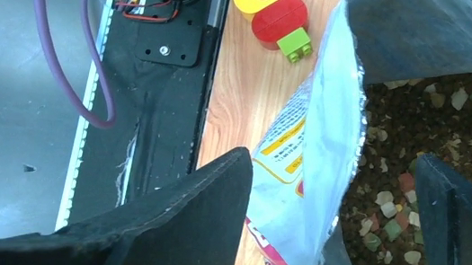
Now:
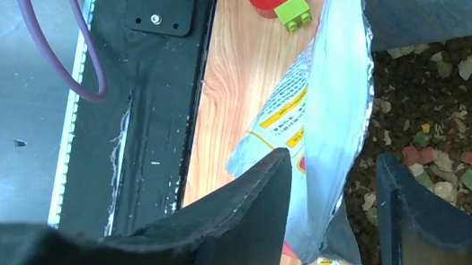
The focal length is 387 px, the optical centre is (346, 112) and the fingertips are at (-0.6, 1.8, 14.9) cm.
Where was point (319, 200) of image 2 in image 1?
[316, 222]
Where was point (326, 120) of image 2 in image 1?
[322, 148]
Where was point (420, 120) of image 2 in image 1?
[415, 148]
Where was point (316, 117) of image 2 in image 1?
[313, 144]
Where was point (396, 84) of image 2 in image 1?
[392, 114]
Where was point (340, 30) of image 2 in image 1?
[335, 65]
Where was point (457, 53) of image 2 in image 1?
[450, 85]
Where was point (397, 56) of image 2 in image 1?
[393, 87]
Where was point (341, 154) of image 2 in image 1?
[336, 179]
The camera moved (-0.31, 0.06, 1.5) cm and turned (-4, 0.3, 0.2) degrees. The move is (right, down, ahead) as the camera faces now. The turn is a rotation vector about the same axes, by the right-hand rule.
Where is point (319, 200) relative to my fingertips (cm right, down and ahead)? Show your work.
Same point in image 1: (316, 222)
Lens distortion: small
Corrected for the turn = (316, 222) rotated by (4, -0.3, -0.2) degrees = (315, 193)
Disparity in y = 193 - 200 = -7 px, too small to triangulate
Estimated depth ≈ 13.9 cm
Right of the camera = (x - centre x) * depth / focal length = (319 - 346) * 13.9 / 387 = -1.0 cm
Down from the camera = (y - centre y) * depth / focal length = (200 - 112) * 13.9 / 387 = 3.2 cm
Offset = (right, down, depth) - fingertips = (-1.0, 3.2, 13.9) - (-0.6, 1.8, 14.9) = (-0.4, 1.4, -1.0) cm
Is that point where the fingertips would close? yes
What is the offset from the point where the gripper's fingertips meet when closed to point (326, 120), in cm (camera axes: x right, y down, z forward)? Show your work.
Same point in image 1: (322, 148)
Lens distortion: small
Corrected for the turn = (322, 148) rotated by (4, -0.3, -0.2) degrees = (320, 121)
Disparity in x = 320 - 326 = -6 px, too small to triangulate
Estimated depth ≈ 14.2 cm
Right of the camera = (x - centre x) * depth / focal length = (326 - 346) * 14.2 / 387 = -0.7 cm
Down from the camera = (y - centre y) * depth / focal length = (120 - 112) * 14.2 / 387 = 0.3 cm
Offset = (right, down, depth) - fingertips = (-0.7, 0.3, 14.2) - (-0.6, 1.8, 14.9) = (-0.1, -1.5, -0.7) cm
Is that point where the fingertips would close? maybe
